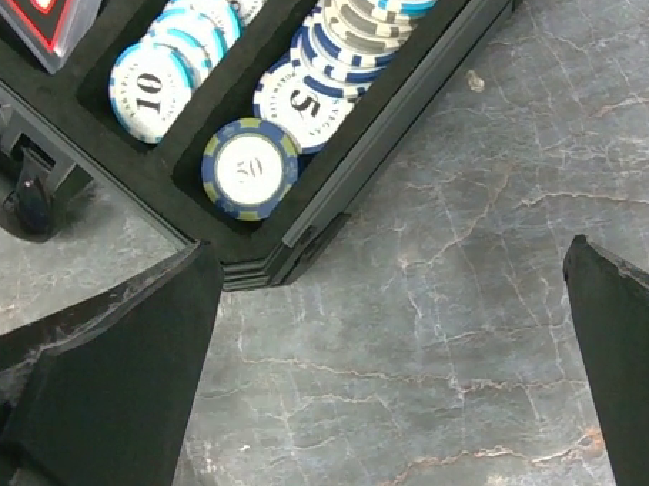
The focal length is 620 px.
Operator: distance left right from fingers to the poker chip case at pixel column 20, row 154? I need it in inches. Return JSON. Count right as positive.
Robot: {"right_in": -6.0}
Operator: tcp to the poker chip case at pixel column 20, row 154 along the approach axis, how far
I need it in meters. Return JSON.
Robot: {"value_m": 0.086}
